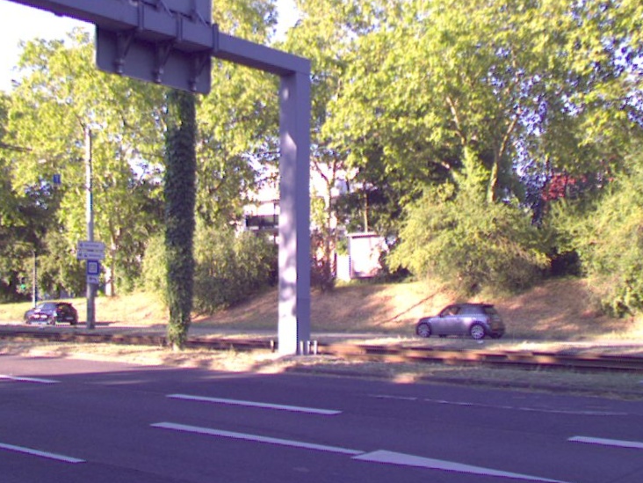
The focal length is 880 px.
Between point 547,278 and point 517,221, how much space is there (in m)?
3.16

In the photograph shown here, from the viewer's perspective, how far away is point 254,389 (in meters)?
11.8

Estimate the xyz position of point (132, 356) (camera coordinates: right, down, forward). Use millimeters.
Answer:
(-3832, 2271, 17548)

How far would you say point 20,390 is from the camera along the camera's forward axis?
11661 millimetres

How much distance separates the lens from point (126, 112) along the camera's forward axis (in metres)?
52.8

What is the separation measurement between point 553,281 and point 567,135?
413 inches

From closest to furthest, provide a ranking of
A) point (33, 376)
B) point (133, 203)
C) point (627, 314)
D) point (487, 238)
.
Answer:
point (33, 376), point (627, 314), point (487, 238), point (133, 203)

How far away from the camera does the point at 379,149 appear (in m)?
52.8

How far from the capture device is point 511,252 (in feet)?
139

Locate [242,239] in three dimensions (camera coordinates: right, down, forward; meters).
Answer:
(-4.91, -0.06, 54.20)

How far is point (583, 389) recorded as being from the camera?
1162cm

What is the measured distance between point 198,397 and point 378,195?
51743 millimetres

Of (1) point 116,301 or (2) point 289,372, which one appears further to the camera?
(1) point 116,301

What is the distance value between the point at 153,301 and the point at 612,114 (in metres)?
31.3

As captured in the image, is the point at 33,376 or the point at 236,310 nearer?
the point at 33,376

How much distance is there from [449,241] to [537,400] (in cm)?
3163

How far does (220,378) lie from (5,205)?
66.8 metres

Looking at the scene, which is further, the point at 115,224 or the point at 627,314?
the point at 115,224

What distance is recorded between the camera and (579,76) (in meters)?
41.6

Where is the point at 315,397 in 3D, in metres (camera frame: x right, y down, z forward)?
(-0.08, 1.87, 10.80)

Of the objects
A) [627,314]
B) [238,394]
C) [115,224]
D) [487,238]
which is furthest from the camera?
[115,224]

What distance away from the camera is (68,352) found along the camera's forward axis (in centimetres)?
1906

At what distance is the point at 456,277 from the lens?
42.6 metres
